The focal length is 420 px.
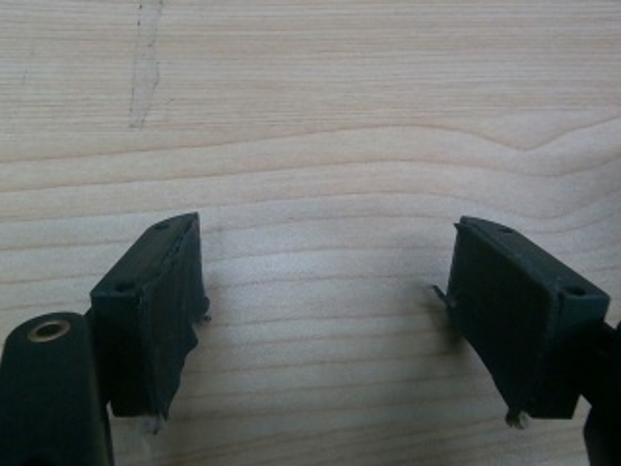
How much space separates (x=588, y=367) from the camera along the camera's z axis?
69 mm

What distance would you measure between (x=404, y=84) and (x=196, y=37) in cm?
7.8

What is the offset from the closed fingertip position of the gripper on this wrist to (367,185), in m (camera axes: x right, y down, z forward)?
(0.013, -0.022, 0.012)

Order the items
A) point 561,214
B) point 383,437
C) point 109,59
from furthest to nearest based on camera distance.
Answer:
point 109,59
point 561,214
point 383,437

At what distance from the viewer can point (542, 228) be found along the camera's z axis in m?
0.121

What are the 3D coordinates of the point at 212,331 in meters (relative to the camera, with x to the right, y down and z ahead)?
(-0.024, 0.024, 0.103)

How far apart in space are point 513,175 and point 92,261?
0.124 metres

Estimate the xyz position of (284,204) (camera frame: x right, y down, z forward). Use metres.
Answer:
(-0.008, -0.008, 0.121)

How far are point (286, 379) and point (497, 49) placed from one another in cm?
13.9

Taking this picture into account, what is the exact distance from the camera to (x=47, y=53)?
147mm

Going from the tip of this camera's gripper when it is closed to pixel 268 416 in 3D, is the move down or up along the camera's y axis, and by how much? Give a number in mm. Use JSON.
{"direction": "down", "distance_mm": 34}

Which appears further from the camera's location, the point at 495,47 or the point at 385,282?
the point at 495,47

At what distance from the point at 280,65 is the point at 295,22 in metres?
0.024

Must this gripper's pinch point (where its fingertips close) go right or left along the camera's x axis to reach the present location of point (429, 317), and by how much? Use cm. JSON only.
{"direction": "right", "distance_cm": 2.6}

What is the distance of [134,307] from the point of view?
62 mm

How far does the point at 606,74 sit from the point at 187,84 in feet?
0.483

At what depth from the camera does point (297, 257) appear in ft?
0.372

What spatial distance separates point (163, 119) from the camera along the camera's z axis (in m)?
0.135

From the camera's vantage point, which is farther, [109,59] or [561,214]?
[109,59]

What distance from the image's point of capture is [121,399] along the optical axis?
0.067 metres

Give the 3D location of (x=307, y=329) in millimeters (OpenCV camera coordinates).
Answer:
(-1, 24, 105)

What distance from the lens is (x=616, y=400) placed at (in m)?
0.063

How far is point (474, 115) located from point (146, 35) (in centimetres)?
12.1

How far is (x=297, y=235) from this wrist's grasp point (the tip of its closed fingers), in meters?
0.010

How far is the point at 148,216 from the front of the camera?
117 mm

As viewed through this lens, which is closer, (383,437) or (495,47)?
(383,437)

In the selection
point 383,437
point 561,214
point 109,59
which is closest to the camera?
point 383,437
